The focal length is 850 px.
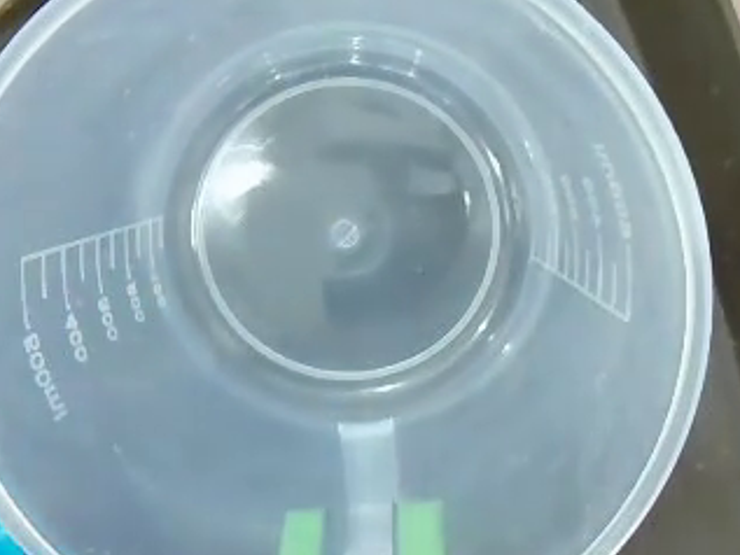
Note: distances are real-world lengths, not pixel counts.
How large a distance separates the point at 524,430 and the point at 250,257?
8.0cm

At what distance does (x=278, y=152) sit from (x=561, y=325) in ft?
0.244

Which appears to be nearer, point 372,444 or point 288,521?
point 288,521

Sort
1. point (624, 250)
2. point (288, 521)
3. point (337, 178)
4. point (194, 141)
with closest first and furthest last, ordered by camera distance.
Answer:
point (624, 250), point (288, 521), point (194, 141), point (337, 178)

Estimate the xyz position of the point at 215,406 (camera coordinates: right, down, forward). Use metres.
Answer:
(-0.030, 0.026, 0.164)

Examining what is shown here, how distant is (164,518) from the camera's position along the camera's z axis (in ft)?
0.398

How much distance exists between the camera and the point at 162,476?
0.130 m

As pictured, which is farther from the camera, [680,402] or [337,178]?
[337,178]

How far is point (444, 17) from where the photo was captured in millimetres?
116

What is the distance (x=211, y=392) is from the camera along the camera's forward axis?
0.549 feet

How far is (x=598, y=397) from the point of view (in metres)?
0.121

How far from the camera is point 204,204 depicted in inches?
7.23

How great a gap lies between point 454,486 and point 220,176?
8.6cm

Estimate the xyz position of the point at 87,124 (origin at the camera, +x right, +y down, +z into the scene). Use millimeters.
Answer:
(-40, -22, 116)

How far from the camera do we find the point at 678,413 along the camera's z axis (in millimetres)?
97

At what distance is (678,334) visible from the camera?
98 millimetres

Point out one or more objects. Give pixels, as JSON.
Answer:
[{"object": "clear measuring beaker", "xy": [332, 250]}]

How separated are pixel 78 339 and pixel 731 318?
0.168 metres
